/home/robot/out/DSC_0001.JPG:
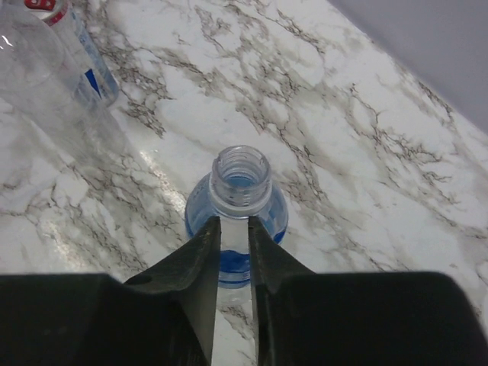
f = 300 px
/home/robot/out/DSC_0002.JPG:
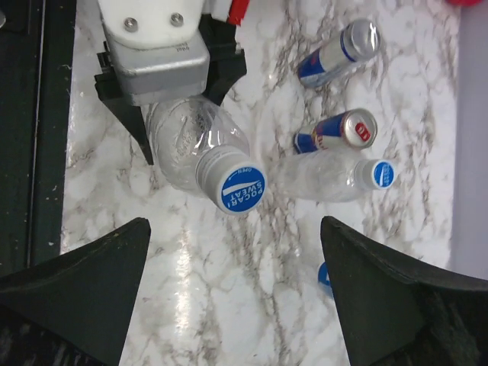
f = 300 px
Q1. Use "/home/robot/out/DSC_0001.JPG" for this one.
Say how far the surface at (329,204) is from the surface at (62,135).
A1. About 29cm.

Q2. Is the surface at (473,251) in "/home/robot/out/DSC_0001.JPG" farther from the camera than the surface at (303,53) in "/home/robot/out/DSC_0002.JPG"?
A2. No.

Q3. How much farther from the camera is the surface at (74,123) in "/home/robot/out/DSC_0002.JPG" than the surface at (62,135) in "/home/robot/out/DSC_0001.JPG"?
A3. 10cm.

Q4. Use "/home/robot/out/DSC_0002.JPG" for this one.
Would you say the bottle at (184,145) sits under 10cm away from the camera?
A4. No.

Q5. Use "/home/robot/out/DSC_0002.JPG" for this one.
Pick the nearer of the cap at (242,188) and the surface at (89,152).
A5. The cap at (242,188).

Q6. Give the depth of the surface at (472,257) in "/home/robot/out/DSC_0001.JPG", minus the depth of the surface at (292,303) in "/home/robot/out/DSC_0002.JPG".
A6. -16cm.

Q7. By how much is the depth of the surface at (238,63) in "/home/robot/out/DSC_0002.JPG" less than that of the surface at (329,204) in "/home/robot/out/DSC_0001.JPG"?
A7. 15cm.

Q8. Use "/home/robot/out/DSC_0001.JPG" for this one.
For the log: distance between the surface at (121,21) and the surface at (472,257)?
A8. About 54cm.

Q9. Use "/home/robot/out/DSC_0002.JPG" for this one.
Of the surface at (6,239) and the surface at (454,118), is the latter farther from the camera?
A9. Yes.

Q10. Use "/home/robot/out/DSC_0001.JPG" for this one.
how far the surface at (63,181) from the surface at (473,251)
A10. About 48cm.

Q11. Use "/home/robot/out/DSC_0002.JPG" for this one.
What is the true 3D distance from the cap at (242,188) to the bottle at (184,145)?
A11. About 5cm.

